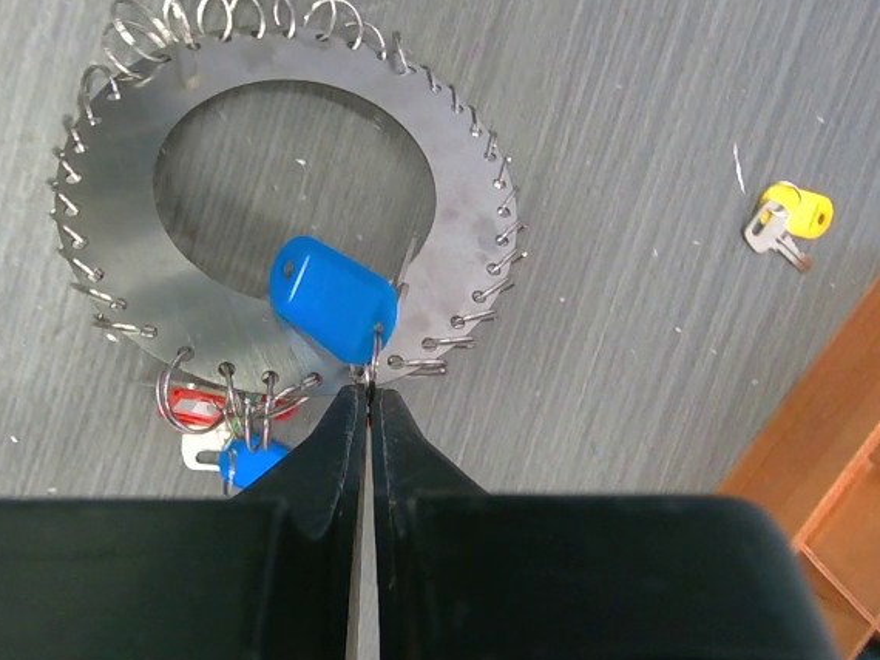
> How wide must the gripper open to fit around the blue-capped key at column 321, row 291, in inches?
Somewhere near 0.8 inches.
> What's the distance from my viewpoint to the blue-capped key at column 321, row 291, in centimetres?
It's roughly 14.3 centimetres from the lens.
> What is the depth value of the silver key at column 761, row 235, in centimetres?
I'd say 30.2 centimetres.
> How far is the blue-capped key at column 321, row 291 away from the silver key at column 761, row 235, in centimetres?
The distance is about 26.4 centimetres.
